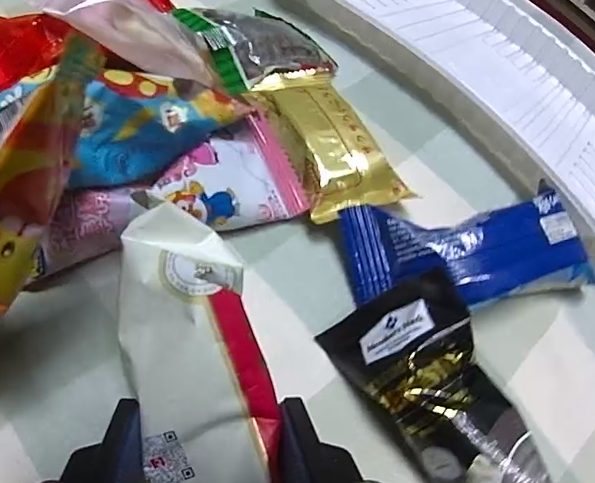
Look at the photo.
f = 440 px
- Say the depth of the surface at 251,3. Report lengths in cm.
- 23.0 cm
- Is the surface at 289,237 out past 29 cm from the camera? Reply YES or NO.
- NO
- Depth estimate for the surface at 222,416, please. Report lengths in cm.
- 10.1 cm
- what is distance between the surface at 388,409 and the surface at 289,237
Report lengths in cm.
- 6.9 cm
